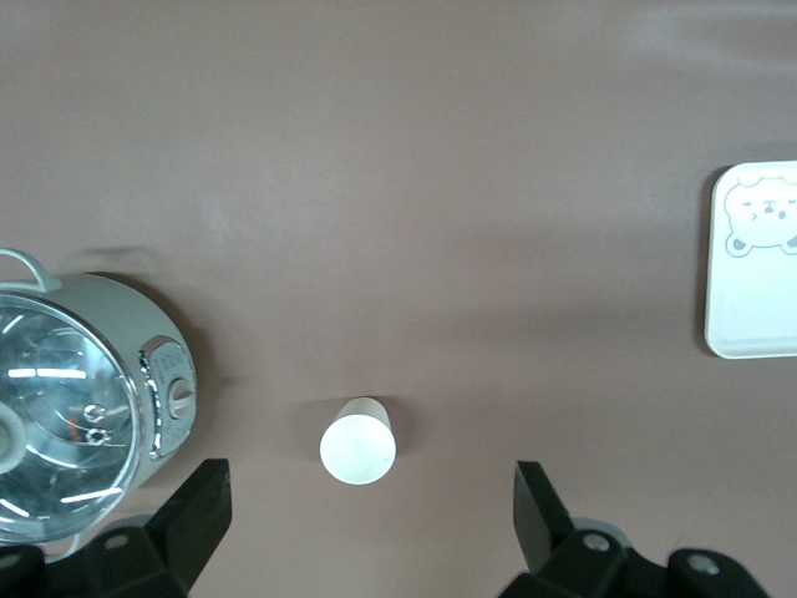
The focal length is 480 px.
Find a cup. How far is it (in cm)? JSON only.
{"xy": [360, 445], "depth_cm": 49.2}
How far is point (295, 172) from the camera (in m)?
0.533
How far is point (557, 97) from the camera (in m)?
0.523
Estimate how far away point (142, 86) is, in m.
0.518
